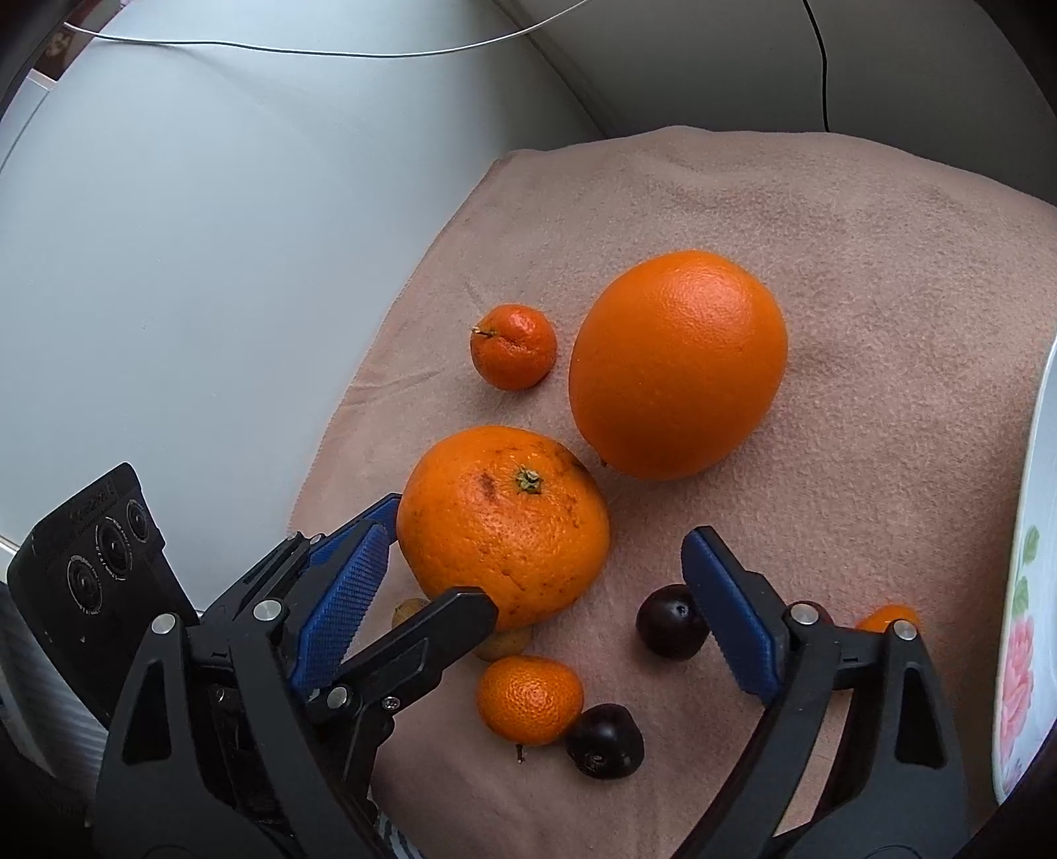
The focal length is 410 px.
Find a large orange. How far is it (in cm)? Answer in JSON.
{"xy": [677, 368], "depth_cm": 9.9}
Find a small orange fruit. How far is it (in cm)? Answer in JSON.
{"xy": [512, 344], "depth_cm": 17.9}
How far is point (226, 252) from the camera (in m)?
0.20
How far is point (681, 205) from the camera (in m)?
0.18
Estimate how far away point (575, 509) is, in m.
0.12
